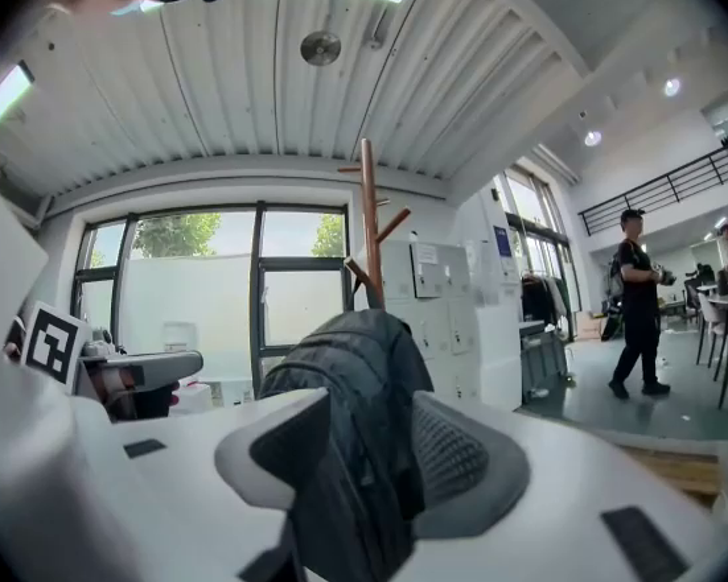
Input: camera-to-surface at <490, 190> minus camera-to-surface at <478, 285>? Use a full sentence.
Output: The camera's distance to the surface at <490, 190> is greater than its distance to the surface at <478, 285> by 0.71 m.
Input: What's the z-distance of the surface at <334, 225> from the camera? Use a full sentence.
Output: From where the picture was taken, the surface at <334, 225> is about 2.13 m away.
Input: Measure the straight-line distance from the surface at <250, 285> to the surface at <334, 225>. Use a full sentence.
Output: The distance separating the surface at <250, 285> and the surface at <334, 225> is roughly 1.08 m.
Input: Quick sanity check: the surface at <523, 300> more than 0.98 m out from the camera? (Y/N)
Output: Y
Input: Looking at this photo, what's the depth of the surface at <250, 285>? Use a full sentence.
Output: From the viewpoint of this photo, the surface at <250, 285> is 1.74 m away.
